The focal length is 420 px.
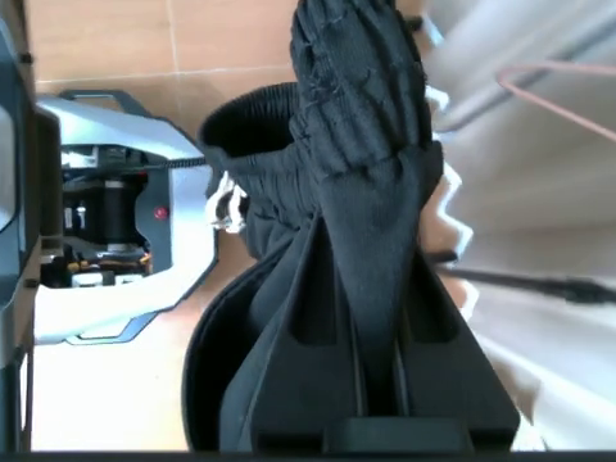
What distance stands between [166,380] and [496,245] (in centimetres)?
104.3

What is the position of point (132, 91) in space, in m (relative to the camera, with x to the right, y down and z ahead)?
(-0.523, -0.415, 1.241)

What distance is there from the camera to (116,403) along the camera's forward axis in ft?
4.023

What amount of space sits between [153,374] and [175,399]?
10.1cm

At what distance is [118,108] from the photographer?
103.9cm

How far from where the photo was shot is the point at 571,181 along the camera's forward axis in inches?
29.10

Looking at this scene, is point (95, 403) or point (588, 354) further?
point (95, 403)

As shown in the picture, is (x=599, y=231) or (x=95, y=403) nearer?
(x=599, y=231)

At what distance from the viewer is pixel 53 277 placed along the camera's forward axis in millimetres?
1030

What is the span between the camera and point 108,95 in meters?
1.015

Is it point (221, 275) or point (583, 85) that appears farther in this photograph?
point (221, 275)

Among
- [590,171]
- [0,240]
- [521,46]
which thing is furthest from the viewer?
[521,46]

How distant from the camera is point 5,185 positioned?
40.1cm

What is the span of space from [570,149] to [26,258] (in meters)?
0.910

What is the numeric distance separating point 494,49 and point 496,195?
0.368 metres

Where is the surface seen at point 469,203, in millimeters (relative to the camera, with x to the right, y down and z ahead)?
(463, -78, 1165)

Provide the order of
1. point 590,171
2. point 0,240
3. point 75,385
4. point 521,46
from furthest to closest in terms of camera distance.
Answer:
point 75,385 → point 521,46 → point 590,171 → point 0,240

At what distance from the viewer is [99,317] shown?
1.005m

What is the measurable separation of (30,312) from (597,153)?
2.866 feet

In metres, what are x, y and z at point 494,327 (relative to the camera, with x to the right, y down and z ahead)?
(0.530, 0.277, 1.142)

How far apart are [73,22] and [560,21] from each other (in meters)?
1.283

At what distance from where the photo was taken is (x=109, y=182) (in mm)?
1026

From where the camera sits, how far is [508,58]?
0.950 meters
